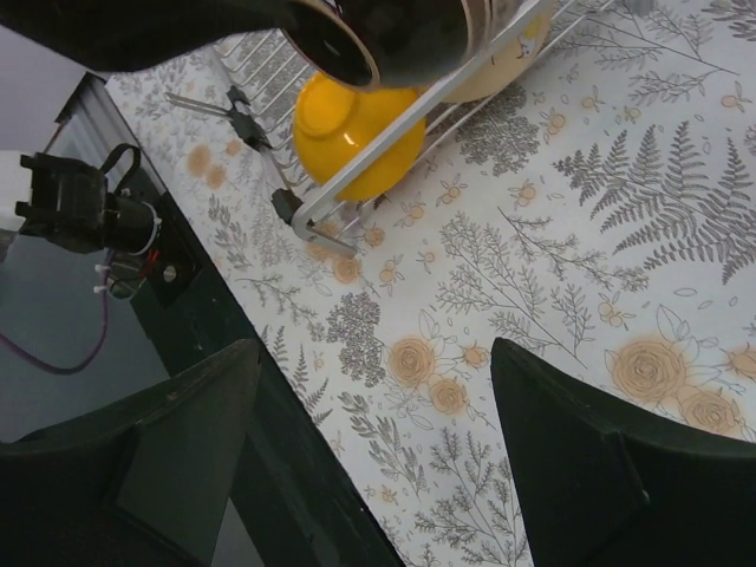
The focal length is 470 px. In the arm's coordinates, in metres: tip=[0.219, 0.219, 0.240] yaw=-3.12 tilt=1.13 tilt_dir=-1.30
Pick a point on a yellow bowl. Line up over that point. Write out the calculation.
Yellow bowl: at (337, 118)
Where the gripper would land: (515, 368)
Gap right in the picture ≈ -0.092 m
Gap up in the picture ≈ 0.171 m
Picture right, in the arm's axes = (cos(yaw), sin(yaw)) = (cos(-3.12), sin(-3.12)) = (-1.000, -0.022)
Picture up, in the arm's axes = (-sin(yaw), cos(yaw)) = (0.022, -1.000)
Move = gap right · picture right + gap up · picture up = -0.092 · (-1.000, -0.022) + 0.171 · (0.022, -1.000) = (0.096, -0.169) m
Goal = tip + move = (0.219, 0.219) + (0.096, -0.169) = (0.315, 0.050) m
Distance to move = √(0.096² + (-0.169)²) = 0.194 m
Lined up before the move (within 0.02 m)? 0.194 ≥ 0.02, so no
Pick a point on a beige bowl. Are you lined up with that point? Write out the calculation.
Beige bowl: at (515, 58)
Where the gripper would land: (515, 368)
Gap right in the picture ≈ 0.025 m
Gap up in the picture ≈ 0.207 m
Picture right, in the arm's axes = (cos(yaw), sin(yaw)) = (cos(-3.12), sin(-3.12)) = (-1.000, -0.022)
Picture up, in the arm's axes = (-sin(yaw), cos(yaw)) = (0.022, -1.000)
Move = gap right · picture right + gap up · picture up = 0.025 · (-1.000, -0.022) + 0.207 · (0.022, -1.000) = (-0.020, -0.208) m
Goal = tip + move = (0.219, 0.219) + (-0.020, -0.208) = (0.199, 0.011) m
Distance to move = √((-0.020)² + (-0.208)²) = 0.209 m
Lined up (within 0.02 m)? 0.209 ≥ 0.02, so no
